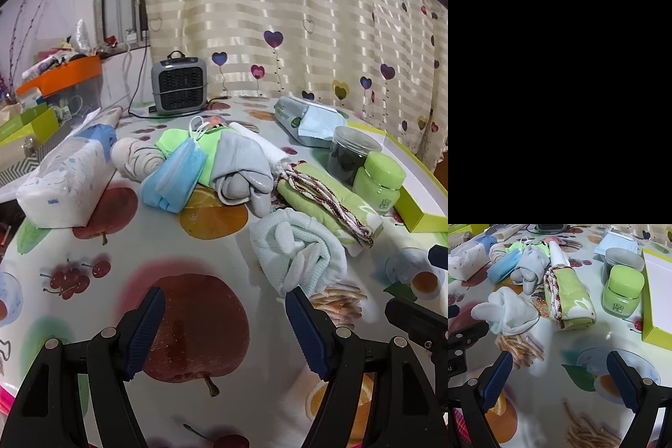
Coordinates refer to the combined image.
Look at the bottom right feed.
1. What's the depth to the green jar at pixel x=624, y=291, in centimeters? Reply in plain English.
From the viewpoint of this photo, the green jar at pixel x=624, y=291 is 15.5cm away.
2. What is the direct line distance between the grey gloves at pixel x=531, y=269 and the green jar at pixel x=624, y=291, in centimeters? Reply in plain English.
The straight-line distance between the grey gloves at pixel x=531, y=269 and the green jar at pixel x=624, y=291 is 14.6cm.
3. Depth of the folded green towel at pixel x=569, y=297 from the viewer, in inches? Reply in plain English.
From the viewpoint of this photo, the folded green towel at pixel x=569, y=297 is 7.0in away.
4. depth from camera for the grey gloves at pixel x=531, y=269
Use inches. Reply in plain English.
The grey gloves at pixel x=531, y=269 appears at a camera distance of 8.5in.
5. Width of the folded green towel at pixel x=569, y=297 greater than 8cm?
nope
